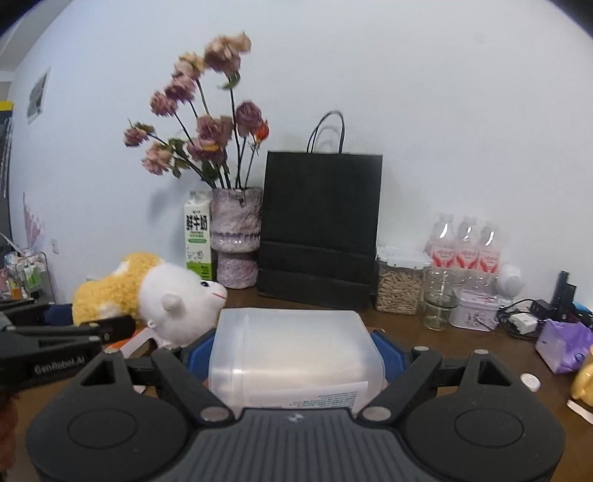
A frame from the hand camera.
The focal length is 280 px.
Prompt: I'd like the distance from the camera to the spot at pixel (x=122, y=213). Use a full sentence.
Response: Looking through the camera, the spot at pixel (x=122, y=213) is about 88.1 cm away.

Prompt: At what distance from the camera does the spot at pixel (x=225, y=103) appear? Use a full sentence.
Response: The range from the camera to the spot at pixel (x=225, y=103) is 65.6 cm.

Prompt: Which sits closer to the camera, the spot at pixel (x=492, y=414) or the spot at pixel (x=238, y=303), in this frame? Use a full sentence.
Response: Between the spot at pixel (x=238, y=303) and the spot at pixel (x=492, y=414), the nearer to the camera turns out to be the spot at pixel (x=492, y=414).

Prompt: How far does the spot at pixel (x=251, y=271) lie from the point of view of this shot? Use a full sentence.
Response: The distance from the camera to the spot at pixel (x=251, y=271) is 67.8 cm.

